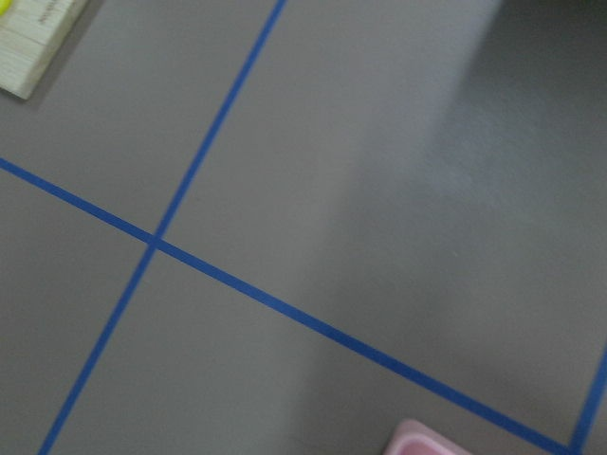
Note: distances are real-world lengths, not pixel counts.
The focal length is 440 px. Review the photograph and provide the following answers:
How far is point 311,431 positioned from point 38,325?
0.29m

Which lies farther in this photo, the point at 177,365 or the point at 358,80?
the point at 358,80

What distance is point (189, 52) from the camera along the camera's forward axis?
478 mm

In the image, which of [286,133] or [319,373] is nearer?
[319,373]

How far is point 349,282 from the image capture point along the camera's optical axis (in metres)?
0.40

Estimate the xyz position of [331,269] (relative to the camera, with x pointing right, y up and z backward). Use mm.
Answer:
(25, -40, -401)

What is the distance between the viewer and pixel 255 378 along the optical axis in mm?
393

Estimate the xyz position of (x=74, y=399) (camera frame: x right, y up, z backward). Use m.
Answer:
(-0.220, -0.166, -0.419)

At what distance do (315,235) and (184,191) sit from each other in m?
0.14

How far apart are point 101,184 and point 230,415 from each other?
0.886 ft

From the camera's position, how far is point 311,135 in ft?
1.42

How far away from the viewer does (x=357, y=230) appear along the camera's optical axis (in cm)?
40.5

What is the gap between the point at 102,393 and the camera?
41.5 centimetres

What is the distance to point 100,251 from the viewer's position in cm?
44.7

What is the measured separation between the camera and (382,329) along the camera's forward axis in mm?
383

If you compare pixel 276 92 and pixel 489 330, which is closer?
pixel 489 330

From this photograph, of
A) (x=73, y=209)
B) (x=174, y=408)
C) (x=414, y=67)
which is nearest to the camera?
(x=174, y=408)

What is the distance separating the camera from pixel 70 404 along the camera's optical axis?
1.372 ft

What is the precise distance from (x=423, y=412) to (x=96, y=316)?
319 millimetres

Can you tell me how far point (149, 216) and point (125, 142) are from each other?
8.9 cm

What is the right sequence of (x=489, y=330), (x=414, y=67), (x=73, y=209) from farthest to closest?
1. (x=73, y=209)
2. (x=414, y=67)
3. (x=489, y=330)

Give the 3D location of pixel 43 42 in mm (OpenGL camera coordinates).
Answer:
(-299, 210, -498)

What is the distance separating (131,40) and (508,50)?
1.312 feet
